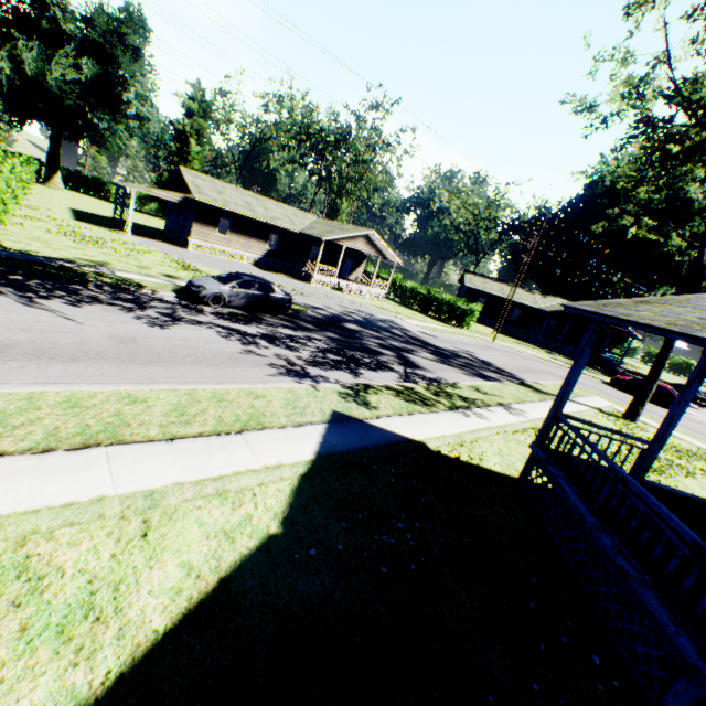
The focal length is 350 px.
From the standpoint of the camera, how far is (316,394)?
397 inches

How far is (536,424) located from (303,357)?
946 centimetres

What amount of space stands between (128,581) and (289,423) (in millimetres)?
4397

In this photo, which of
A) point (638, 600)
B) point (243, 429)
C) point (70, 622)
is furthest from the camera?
point (243, 429)

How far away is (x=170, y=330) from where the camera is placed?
11.7 metres

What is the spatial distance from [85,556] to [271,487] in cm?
264

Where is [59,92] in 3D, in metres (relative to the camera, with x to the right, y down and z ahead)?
(-33.44, -29.68, 40.16)

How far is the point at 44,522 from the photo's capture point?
4.27 m

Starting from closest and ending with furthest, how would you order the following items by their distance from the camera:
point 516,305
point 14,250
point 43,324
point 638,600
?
point 638,600 → point 43,324 → point 14,250 → point 516,305

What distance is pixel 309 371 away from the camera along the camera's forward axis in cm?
1201

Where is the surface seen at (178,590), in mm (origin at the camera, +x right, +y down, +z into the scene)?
(-2004, 2725, 4047)

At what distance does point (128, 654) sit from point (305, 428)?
499cm

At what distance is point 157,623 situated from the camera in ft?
12.1

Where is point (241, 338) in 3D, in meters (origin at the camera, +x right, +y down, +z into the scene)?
(-4.15, -0.55, 13.08)

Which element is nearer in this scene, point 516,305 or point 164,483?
point 164,483

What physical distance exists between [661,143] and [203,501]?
73.3ft

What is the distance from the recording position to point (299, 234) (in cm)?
3691

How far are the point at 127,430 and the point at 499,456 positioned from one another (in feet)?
30.1

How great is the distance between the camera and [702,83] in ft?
48.4

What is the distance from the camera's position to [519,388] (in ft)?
60.6

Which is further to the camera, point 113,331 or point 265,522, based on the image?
point 113,331

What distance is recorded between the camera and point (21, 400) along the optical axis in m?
6.11

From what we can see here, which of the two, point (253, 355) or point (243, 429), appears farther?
point (253, 355)
